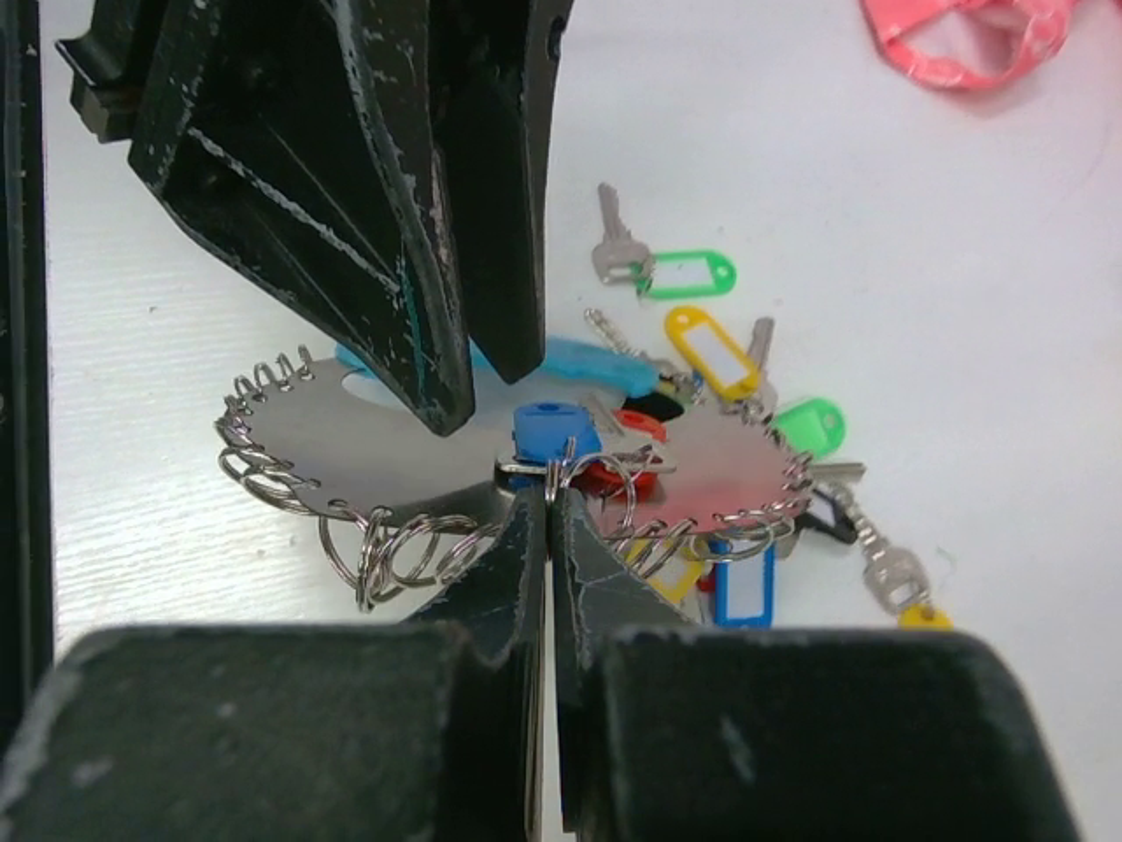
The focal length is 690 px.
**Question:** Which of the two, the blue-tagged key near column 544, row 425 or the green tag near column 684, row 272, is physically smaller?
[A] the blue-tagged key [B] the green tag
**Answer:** A

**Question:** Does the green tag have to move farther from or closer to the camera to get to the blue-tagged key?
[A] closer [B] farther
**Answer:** A

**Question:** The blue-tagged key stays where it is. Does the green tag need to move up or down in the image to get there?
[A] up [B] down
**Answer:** B

